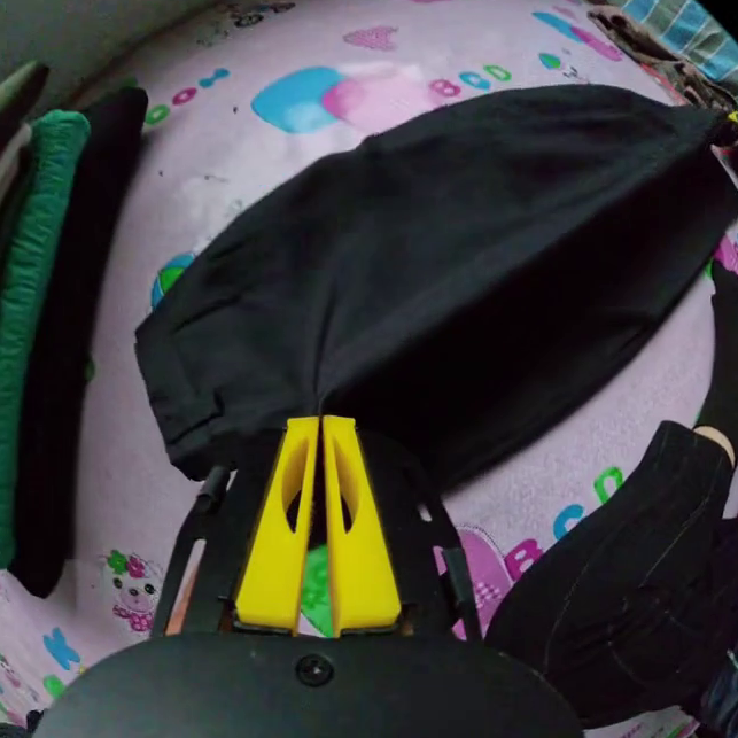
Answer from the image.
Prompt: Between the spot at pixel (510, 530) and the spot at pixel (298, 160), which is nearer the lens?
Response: Pretty sure it's the spot at pixel (510, 530).

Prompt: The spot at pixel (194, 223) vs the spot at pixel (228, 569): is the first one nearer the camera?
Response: No

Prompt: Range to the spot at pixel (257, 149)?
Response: Its depth is about 10.6in.

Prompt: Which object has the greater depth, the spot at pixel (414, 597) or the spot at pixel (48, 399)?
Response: That would be the spot at pixel (48, 399).

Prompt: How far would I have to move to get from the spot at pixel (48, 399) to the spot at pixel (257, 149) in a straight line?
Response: I get 12.3in.

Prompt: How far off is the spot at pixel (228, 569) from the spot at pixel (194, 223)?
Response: It comes to 11.8in.

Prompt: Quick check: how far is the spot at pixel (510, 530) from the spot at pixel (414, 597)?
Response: Roughly 8.4in.

